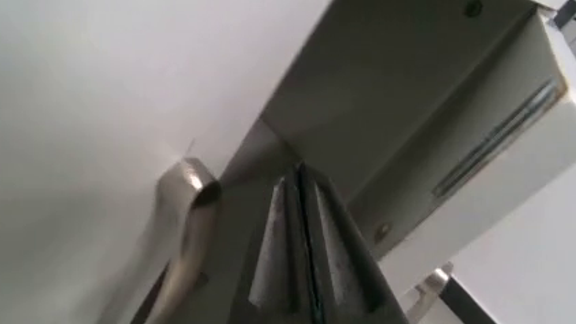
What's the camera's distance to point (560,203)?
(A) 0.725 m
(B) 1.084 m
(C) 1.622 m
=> B
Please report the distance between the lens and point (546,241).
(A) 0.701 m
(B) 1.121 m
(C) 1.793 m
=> B
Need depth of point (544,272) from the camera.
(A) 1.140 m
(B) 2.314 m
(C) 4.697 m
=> A
